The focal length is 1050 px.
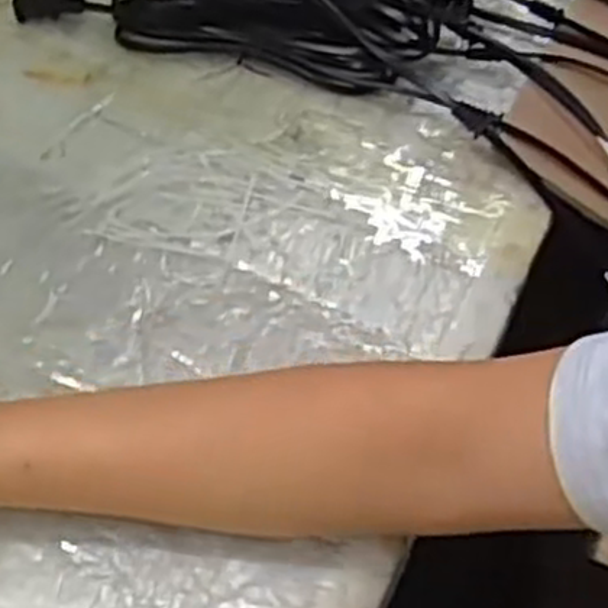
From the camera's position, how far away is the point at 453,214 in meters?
0.60

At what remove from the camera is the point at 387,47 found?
0.64 m

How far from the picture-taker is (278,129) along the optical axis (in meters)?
0.62

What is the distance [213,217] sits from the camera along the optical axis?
0.58 m

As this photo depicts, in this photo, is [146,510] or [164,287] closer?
[146,510]

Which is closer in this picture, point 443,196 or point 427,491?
point 427,491

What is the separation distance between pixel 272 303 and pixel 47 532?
16.1cm

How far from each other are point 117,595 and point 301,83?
0.33m

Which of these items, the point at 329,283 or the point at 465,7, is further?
the point at 465,7

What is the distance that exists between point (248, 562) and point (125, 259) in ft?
0.58

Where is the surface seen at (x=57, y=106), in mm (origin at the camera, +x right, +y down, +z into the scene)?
(-148, -118, 620)

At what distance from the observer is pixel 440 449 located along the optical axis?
0.44 meters

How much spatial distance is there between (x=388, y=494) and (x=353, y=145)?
247 mm

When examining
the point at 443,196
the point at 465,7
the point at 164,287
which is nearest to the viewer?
the point at 164,287

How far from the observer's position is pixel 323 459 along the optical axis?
1.458ft

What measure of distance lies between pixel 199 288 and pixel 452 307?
134mm

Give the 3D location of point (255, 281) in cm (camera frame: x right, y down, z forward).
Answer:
(-2.6, -1.2, 56.4)

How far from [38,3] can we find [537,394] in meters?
0.41

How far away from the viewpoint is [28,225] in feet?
1.87

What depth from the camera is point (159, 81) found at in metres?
0.63

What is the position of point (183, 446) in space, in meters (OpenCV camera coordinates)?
(-0.050, 0.058, 0.447)

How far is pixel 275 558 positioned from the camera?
47.8 cm

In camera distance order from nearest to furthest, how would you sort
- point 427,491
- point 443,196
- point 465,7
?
point 427,491 < point 443,196 < point 465,7
